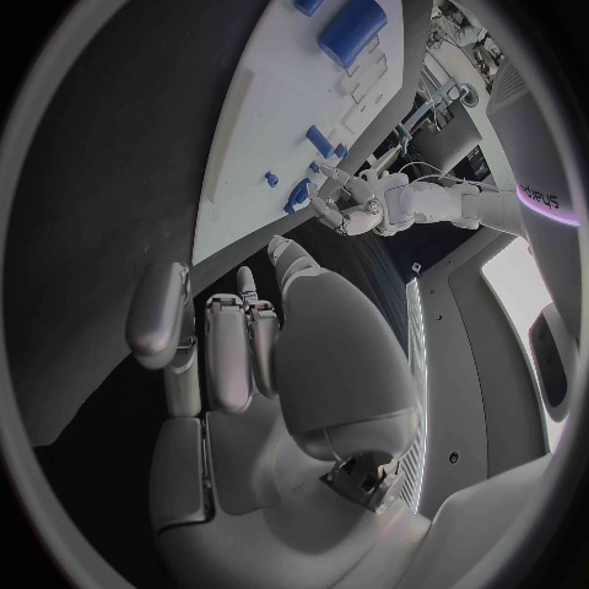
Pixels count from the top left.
Is it the case that the spot at column 250, row 190 lies farther from the camera than the spot at column 400, row 247? no
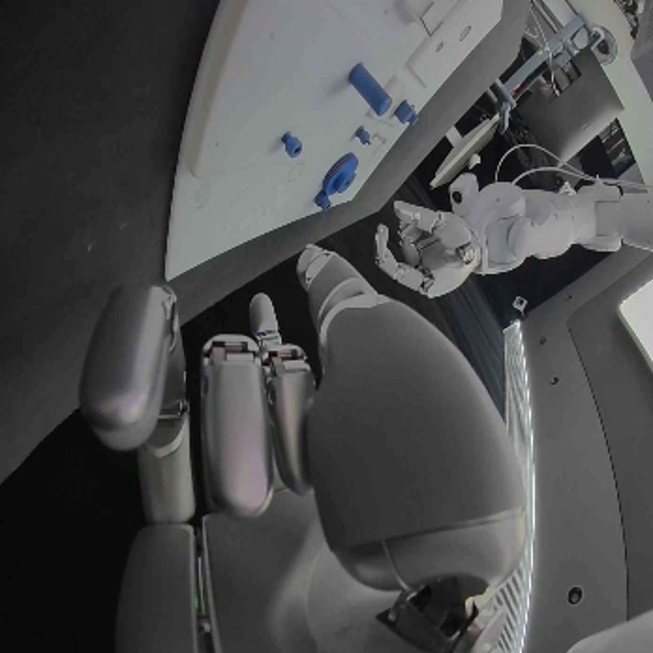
Is it the case that the spot at column 164, row 171 lies farther from the camera than the spot at column 273, row 57? yes
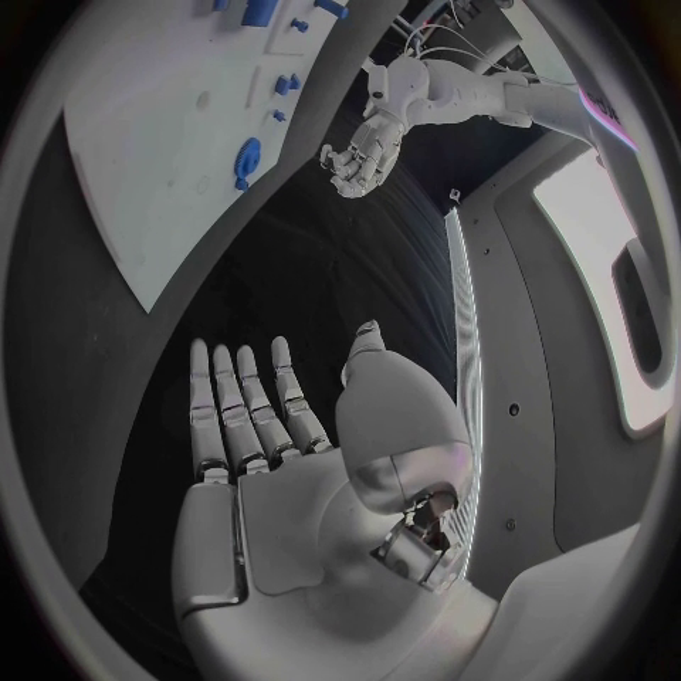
Is it the case that the spot at column 203, row 178 lies farther from the camera than the spot at column 223, row 236? no
